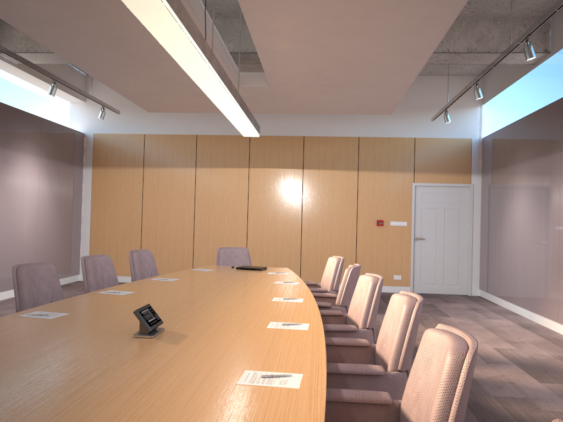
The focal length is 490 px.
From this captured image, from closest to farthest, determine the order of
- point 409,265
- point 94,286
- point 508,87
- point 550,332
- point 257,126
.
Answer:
point 94,286 < point 257,126 < point 550,332 < point 508,87 < point 409,265

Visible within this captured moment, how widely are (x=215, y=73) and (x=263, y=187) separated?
6.23 metres

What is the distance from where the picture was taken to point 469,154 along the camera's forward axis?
31.0 ft

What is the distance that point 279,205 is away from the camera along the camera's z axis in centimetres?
972

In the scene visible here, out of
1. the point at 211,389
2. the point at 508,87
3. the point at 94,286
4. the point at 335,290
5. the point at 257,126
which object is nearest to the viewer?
the point at 211,389

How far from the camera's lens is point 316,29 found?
4.43 metres

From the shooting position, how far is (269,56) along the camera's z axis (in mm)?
5182

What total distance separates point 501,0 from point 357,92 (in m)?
2.14

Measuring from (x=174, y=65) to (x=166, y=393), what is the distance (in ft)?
15.1

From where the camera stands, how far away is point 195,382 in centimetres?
179

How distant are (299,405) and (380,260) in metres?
8.17

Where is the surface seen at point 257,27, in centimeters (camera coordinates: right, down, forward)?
(-22, -166, 442)

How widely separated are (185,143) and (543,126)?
252 inches

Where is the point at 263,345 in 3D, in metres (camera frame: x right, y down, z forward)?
(-0.09, 0.65, 2.35)

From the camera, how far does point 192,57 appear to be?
317cm

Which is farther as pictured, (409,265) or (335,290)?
(409,265)

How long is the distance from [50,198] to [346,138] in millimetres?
5656

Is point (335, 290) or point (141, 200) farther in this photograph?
point (141, 200)

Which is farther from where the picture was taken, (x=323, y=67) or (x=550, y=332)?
(x=550, y=332)

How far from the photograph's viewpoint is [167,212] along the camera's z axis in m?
9.89

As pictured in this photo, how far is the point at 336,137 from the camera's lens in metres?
9.66

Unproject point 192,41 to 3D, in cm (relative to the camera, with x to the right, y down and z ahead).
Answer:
(-53, -101, 290)

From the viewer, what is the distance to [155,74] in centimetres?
595
